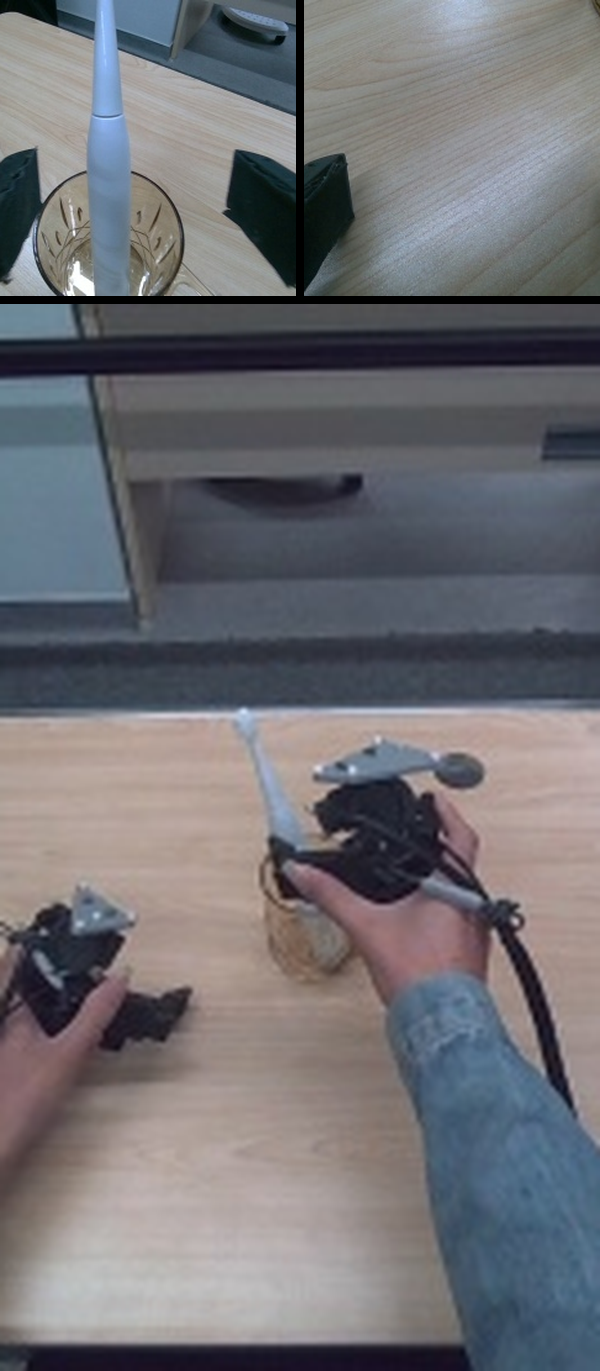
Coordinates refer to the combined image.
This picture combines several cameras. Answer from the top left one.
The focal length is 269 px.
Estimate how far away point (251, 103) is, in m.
0.348
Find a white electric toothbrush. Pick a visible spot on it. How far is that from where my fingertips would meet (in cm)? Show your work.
Where the fingertips would meet: pixel (131, 168), depth ≈ 11.2 cm
White electric toothbrush: pixel (109, 160), depth ≈ 13.0 cm
Forward = object depth - fingertip depth = 13.0 - 11.2 = 1.8 cm
Right of the fingertips ≈ -0.9 cm
Down from the fingertips ≈ -0.2 cm
Distance = √(forward² + right² + down²) = √(1.8² + (-0.9)² + (-0.2)²) = 2.0 cm
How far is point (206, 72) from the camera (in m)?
1.373
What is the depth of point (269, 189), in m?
0.073
